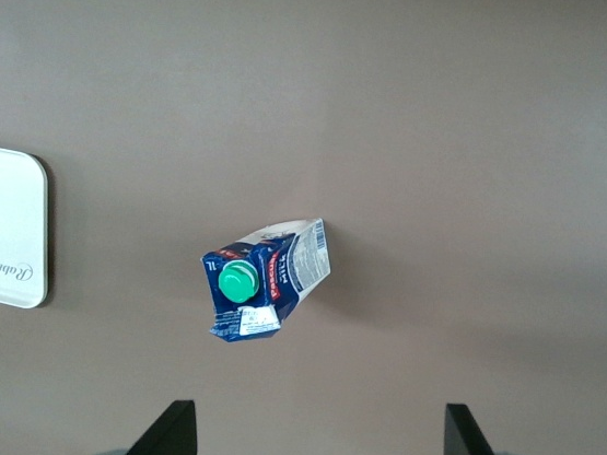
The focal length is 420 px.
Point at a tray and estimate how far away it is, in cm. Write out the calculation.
Pixel: (22, 230)
Edges: (24, 153), (24, 307)
Size in the image = 307 − 153 = 154 px
Real size ≈ 21.8 cm
Depth = focal length × real size ÷ size in the image = 420 × 21.8 ÷ 154 = 59.5 cm
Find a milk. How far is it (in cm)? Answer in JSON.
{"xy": [264, 280], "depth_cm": 34.3}
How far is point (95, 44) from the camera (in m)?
0.517
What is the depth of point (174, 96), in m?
0.517
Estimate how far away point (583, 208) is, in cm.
47.7
